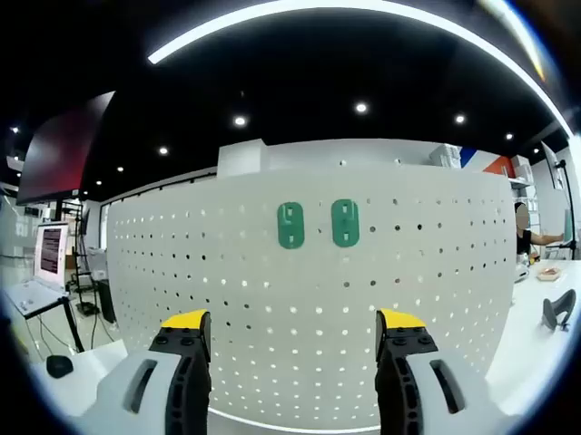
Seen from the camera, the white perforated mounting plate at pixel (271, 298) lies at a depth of 18.2 centimetres.
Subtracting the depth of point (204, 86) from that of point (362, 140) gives 74.6 centimetres.
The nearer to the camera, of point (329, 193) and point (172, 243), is point (329, 193).
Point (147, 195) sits 22.8 centimetres from the camera.
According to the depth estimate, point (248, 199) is 19.4 centimetres from the camera.
